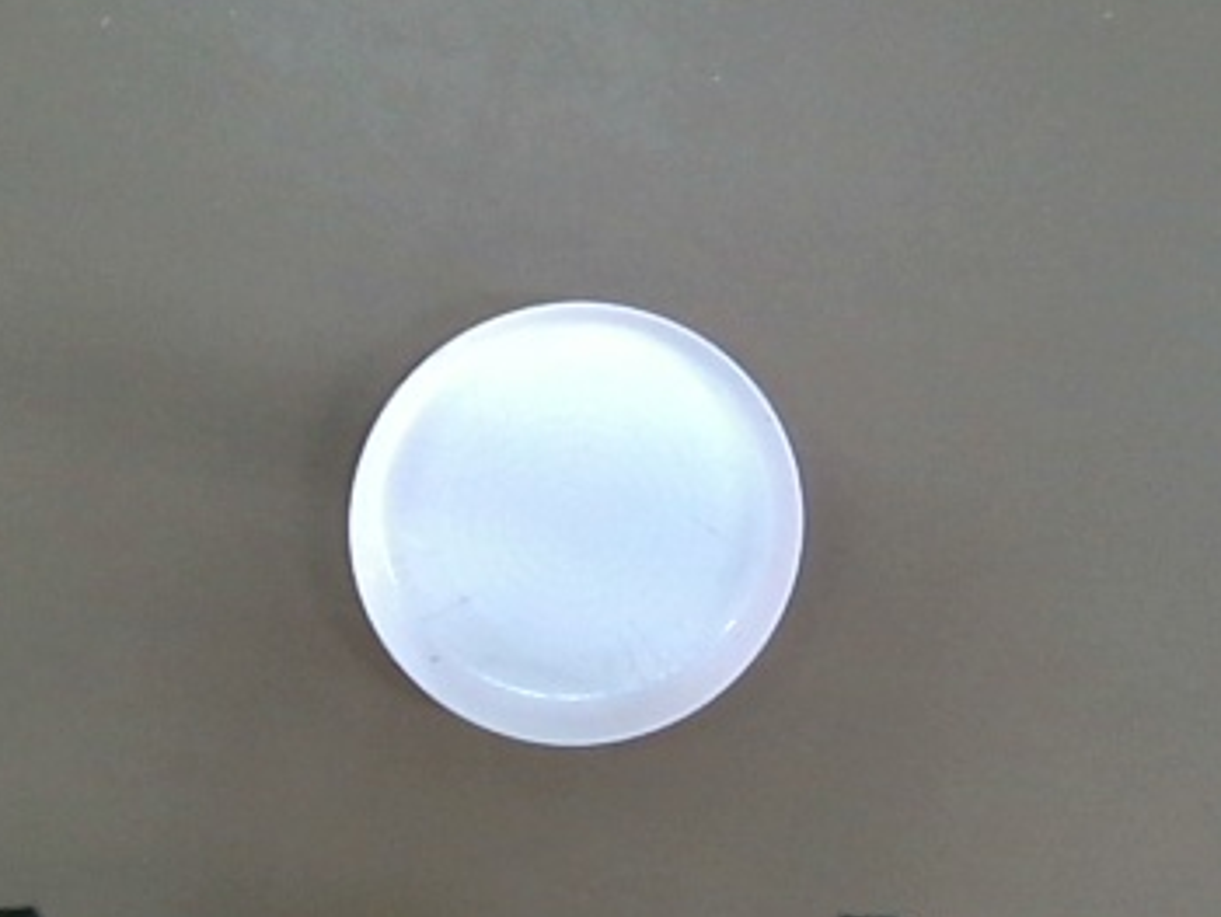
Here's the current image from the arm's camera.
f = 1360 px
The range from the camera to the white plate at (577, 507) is 0.566 m.
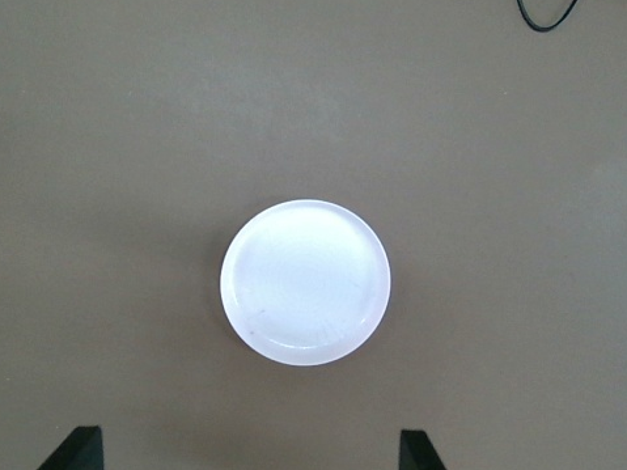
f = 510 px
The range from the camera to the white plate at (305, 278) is 0.567 m.
